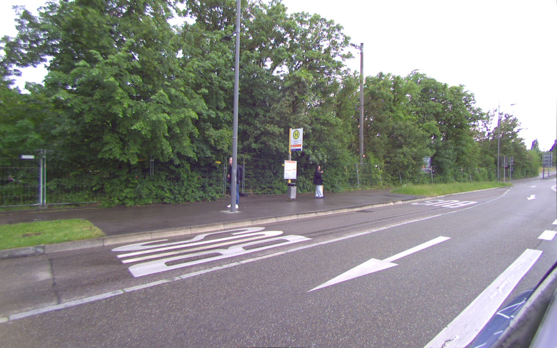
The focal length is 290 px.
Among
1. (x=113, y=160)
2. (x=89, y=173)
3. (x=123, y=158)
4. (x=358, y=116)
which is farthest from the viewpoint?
(x=358, y=116)

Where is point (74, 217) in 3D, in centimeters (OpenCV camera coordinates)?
(-572, 129, 821)

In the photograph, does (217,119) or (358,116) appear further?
(358,116)

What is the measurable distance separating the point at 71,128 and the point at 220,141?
18.9ft

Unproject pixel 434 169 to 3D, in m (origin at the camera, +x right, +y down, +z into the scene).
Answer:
(18.51, -0.16, 33.43)

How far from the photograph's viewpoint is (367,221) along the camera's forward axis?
927 centimetres

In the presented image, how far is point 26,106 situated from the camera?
465 inches

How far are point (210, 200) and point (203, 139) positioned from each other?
276 centimetres

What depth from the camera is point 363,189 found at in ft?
70.7

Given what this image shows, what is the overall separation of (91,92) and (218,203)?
6205 millimetres

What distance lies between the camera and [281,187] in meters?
16.9

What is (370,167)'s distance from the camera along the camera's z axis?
77.4ft

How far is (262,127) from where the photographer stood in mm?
14940

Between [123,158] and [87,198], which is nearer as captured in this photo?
[123,158]

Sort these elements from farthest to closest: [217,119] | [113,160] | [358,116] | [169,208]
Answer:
1. [358,116]
2. [217,119]
3. [113,160]
4. [169,208]

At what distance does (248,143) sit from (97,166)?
22.5ft

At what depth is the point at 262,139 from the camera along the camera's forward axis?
14.9 meters

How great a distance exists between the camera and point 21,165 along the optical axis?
32.4 ft

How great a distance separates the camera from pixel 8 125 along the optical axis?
980 cm

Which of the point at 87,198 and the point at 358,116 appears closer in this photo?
the point at 87,198

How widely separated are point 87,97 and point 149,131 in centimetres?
211

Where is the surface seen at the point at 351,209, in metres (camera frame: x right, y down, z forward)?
(3.27, 1.57, 12.22)

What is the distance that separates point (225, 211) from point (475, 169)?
149 ft
